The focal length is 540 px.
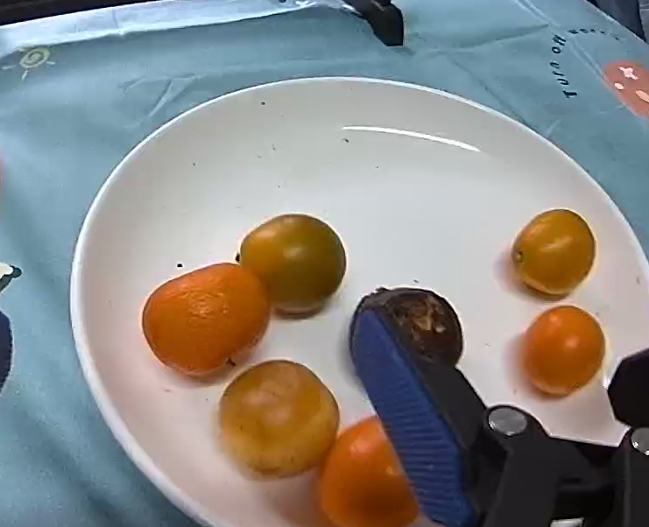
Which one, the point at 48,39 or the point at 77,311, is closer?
the point at 77,311

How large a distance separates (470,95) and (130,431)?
312 millimetres

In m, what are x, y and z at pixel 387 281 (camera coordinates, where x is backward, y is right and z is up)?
(-0.243, 0.029, -0.008)

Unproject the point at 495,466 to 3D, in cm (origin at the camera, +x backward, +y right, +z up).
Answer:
(-7.8, 2.8, -3.2)

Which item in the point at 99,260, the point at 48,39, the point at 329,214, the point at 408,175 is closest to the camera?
the point at 99,260

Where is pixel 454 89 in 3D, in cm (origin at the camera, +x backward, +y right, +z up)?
(-36.4, 9.7, 11.8)

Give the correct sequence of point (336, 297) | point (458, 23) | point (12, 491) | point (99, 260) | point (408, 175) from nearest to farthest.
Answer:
point (12, 491)
point (99, 260)
point (336, 297)
point (408, 175)
point (458, 23)

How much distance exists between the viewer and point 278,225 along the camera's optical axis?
0.675 ft

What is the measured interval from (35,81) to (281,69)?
6.81 inches

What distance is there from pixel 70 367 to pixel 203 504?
88 millimetres

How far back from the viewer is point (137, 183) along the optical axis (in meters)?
0.23

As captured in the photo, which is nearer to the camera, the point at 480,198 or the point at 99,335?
the point at 99,335

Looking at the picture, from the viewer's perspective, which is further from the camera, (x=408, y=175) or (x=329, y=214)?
(x=408, y=175)

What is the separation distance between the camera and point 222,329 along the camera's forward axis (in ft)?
0.56

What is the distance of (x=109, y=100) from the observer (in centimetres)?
30.3

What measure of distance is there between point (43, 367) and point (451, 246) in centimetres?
19.2

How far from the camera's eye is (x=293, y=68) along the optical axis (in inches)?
14.13

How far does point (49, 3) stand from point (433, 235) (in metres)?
0.33

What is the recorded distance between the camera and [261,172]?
273 mm

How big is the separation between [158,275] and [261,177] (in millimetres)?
80

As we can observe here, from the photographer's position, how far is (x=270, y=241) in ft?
0.66

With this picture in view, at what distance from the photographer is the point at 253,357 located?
0.683 ft

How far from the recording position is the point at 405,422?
0.318 ft
